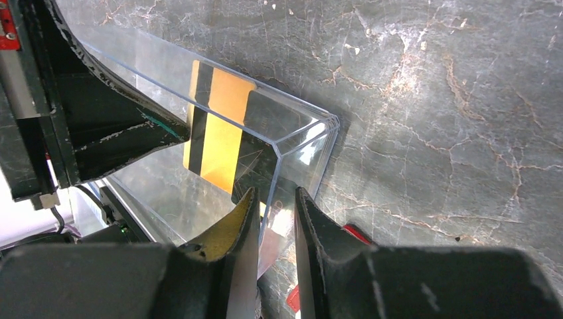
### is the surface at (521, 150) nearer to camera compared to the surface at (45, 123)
yep

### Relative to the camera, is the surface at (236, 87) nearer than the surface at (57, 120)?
nope

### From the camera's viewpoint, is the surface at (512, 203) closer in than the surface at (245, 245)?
nope

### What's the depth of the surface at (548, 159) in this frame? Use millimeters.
109 mm

